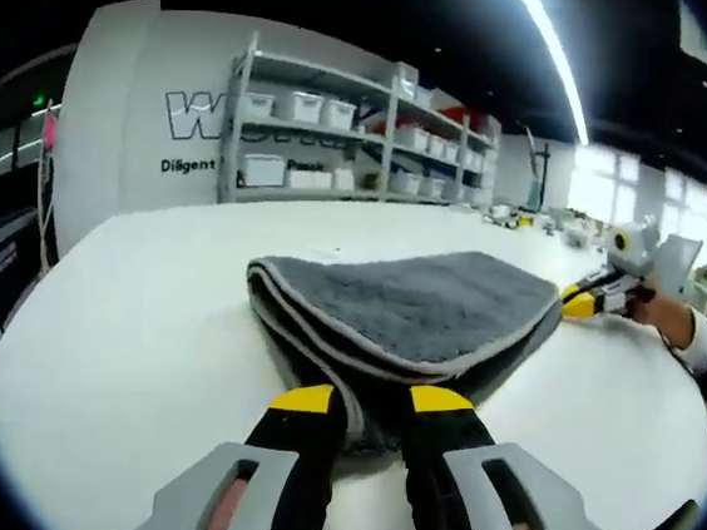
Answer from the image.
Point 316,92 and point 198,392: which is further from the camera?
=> It's point 316,92.
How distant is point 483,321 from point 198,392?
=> 19 centimeters
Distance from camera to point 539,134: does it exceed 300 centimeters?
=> yes
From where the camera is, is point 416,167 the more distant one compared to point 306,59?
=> yes
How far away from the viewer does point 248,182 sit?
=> Somewhere near 205 centimeters.
